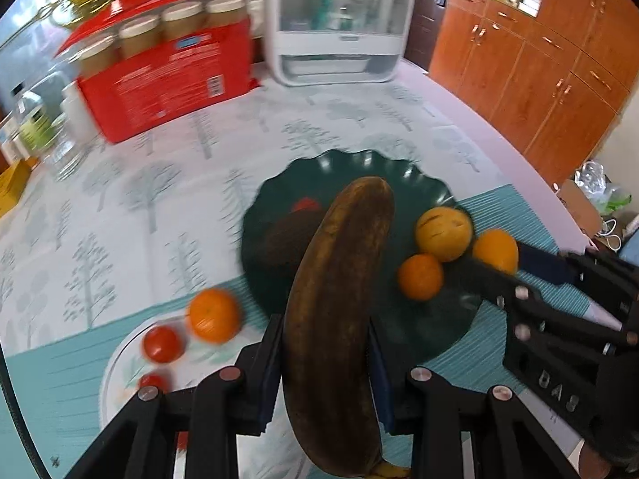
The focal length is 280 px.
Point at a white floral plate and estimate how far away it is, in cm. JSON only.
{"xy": [273, 463], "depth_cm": 16.8}
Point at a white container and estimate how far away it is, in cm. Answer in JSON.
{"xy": [315, 46], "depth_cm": 35.6}
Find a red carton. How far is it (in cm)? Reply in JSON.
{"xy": [191, 72], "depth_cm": 32.2}
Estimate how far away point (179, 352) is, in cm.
19.9
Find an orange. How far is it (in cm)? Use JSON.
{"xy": [420, 277], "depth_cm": 21.8}
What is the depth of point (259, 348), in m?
0.090
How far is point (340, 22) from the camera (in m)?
0.341
